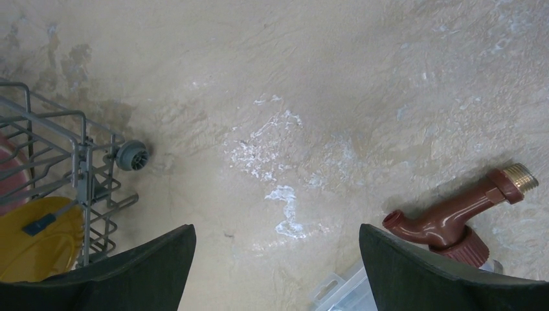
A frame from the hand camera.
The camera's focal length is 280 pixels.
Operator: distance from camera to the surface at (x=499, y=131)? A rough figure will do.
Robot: 21 centimeters
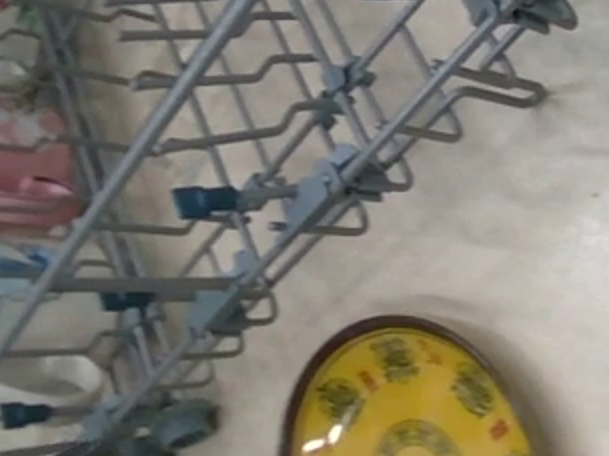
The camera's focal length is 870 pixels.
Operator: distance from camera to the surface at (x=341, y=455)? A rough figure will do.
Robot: 40 centimeters
